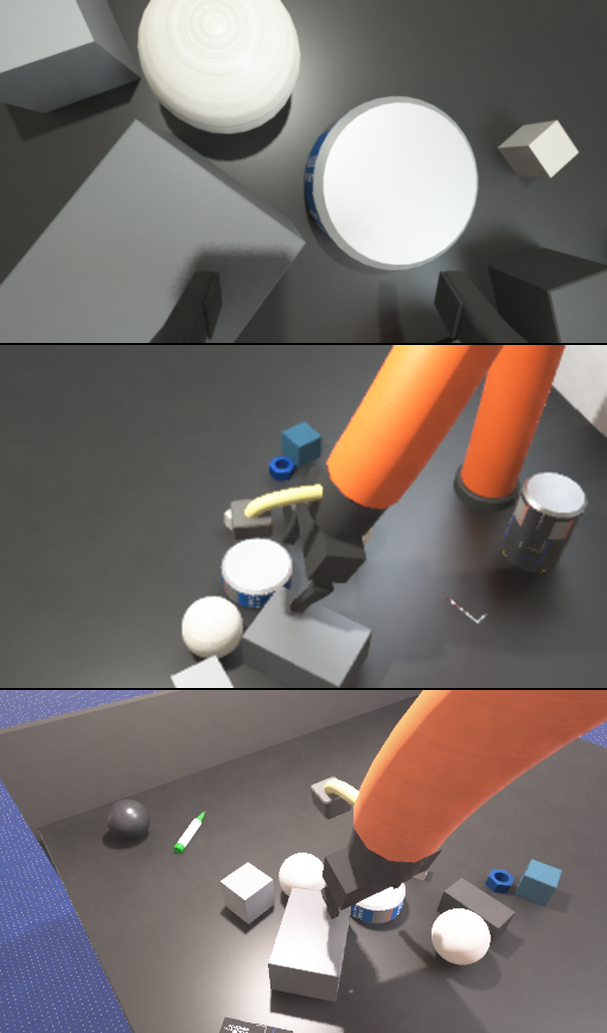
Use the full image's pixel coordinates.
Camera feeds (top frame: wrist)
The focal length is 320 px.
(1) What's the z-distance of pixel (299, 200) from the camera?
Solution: approximately 18.0 centimetres
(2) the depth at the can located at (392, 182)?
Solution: approximately 15.1 centimetres
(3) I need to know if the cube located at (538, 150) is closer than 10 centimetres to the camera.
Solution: no
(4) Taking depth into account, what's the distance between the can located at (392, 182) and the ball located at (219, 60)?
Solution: approximately 9.3 centimetres
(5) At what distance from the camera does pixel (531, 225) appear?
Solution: approximately 20.3 centimetres
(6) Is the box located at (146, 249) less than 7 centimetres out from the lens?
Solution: no
